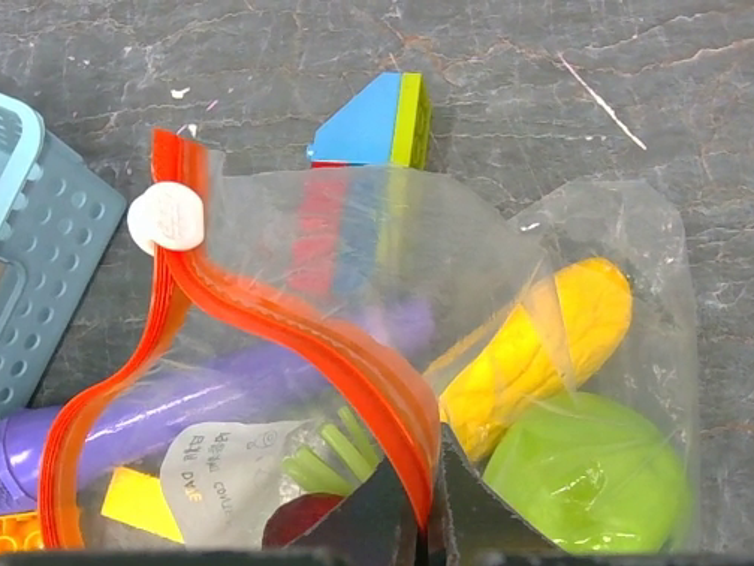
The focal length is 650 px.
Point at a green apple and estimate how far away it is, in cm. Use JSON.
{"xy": [587, 472], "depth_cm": 25.6}
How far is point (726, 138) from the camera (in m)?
0.312
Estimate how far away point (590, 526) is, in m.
0.249
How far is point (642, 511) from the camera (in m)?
0.252
